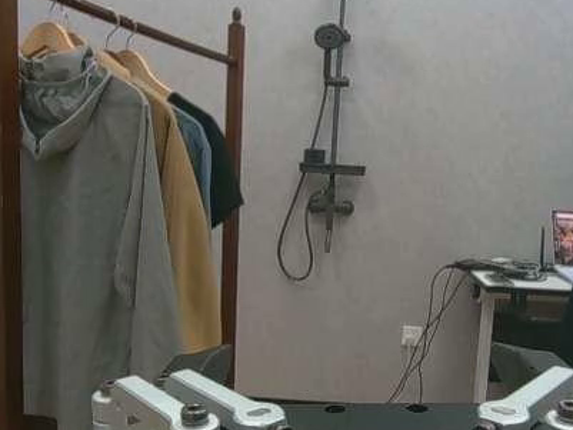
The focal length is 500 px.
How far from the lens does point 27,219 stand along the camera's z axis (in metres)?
0.936

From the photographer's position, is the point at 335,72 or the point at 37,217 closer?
the point at 37,217

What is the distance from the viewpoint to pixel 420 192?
7.263 ft

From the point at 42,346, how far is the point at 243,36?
100.5cm

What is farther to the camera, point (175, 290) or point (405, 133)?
point (405, 133)

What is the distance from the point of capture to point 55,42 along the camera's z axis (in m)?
0.956

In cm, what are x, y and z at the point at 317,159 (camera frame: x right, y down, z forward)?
(14.1, -23.9, 215.3)

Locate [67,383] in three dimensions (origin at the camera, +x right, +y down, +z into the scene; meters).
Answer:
(-0.391, 0.304, 0.919)

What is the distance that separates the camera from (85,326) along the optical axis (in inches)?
35.99

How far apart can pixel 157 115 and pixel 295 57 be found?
1400 millimetres

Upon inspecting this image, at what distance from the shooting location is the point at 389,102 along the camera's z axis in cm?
220.0

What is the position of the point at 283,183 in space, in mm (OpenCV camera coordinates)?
(-6, -140, 2259)

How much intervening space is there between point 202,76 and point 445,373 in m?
1.724

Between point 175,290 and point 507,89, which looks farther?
point 507,89

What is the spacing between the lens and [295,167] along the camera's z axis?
2.251 m

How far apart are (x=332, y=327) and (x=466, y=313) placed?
60.7 cm

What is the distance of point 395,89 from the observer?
2.194m

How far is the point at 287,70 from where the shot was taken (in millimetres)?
2227

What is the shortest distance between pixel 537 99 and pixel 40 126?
2013 mm

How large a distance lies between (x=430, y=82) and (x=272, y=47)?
0.717m

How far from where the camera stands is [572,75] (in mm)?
2130
